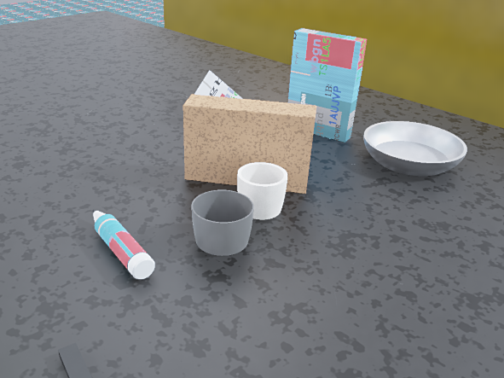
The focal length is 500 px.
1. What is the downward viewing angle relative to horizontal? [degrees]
30
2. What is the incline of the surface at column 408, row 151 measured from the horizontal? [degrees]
0
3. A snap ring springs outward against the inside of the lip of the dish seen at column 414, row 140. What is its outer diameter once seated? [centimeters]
10
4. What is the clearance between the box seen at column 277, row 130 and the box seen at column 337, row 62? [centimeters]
10
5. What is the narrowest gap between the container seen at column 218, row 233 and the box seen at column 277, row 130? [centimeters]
6
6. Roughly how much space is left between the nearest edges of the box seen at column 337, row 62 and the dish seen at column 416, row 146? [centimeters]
2
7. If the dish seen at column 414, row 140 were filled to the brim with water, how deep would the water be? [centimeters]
2
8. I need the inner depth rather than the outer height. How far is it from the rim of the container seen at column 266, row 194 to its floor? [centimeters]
3
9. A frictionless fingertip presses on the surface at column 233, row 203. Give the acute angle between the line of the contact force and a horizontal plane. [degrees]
3
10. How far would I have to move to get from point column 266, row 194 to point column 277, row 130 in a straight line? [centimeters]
6
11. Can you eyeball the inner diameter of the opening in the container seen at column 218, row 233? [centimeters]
5
